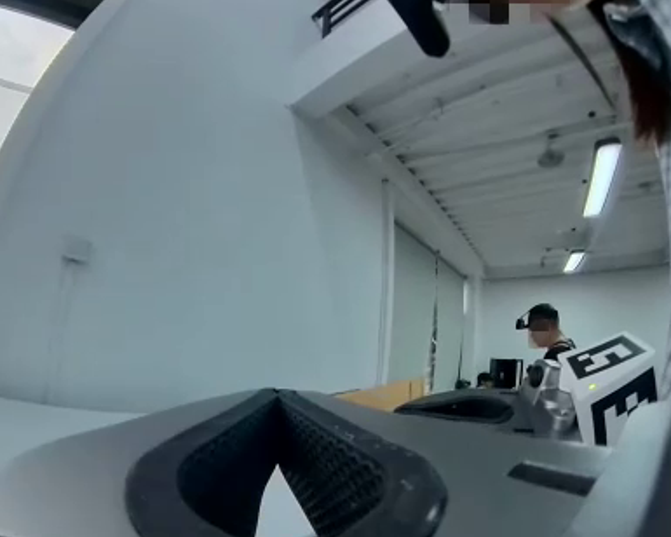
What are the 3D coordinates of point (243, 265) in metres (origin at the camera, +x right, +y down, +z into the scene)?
(-0.400, -0.011, 1.100)

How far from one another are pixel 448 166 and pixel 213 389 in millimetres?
2513

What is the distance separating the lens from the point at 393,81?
154.4cm

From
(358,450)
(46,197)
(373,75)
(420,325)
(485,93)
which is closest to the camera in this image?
(358,450)

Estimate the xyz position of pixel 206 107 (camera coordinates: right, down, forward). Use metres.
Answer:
(-0.559, -0.756, 0.996)

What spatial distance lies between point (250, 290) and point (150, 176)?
2.074 feet

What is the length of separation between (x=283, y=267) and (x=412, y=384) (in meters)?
1.71

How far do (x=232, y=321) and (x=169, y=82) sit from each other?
1106 mm

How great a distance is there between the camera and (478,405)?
0.20 metres

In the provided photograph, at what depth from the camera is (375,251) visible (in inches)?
79.78

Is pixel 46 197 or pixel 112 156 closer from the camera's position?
pixel 46 197

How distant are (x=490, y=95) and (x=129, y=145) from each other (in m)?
2.09

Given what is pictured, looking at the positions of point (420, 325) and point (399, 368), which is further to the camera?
point (420, 325)

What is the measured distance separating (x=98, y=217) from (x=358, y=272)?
1511 mm

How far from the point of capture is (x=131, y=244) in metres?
0.73

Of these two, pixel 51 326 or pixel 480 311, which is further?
pixel 480 311

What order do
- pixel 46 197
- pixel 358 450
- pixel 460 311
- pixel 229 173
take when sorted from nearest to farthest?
pixel 358 450
pixel 46 197
pixel 229 173
pixel 460 311

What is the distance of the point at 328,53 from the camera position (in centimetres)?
134.0

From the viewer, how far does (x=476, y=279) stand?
4838mm

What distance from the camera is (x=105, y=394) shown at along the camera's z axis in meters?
0.61

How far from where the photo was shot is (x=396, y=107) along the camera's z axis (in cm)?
174.9

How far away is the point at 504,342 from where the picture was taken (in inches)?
174.75

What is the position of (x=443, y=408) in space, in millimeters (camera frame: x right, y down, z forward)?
(90, 111, 199)
